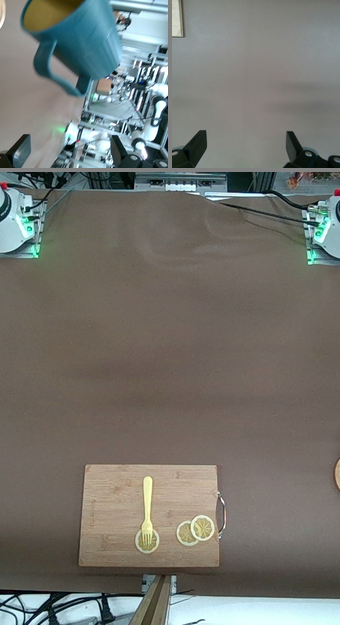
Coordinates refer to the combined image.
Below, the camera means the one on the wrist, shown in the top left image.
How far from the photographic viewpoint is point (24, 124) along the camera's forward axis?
1.711 feet

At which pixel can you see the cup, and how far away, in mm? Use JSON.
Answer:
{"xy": [75, 38], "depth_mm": 111}

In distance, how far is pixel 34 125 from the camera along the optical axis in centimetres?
60.8

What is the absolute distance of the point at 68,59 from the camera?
133 mm

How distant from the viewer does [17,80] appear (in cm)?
42.2

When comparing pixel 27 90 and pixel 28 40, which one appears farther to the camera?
pixel 27 90

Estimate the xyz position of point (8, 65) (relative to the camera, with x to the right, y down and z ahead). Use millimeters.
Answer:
(-211, -50, 370)

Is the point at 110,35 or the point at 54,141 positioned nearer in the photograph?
the point at 110,35

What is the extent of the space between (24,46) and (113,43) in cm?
35.8

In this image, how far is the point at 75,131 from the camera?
1.27 meters

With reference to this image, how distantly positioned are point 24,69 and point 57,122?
2.024ft

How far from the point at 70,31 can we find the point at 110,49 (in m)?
0.05

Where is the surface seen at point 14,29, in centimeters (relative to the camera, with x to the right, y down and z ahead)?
(-18.9, -14.7, 36.0)

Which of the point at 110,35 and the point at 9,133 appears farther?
the point at 9,133

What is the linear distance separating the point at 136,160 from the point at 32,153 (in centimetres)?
70.7

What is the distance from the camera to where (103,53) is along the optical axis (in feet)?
0.45

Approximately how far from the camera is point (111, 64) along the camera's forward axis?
15.6 centimetres

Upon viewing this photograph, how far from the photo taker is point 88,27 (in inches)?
4.32
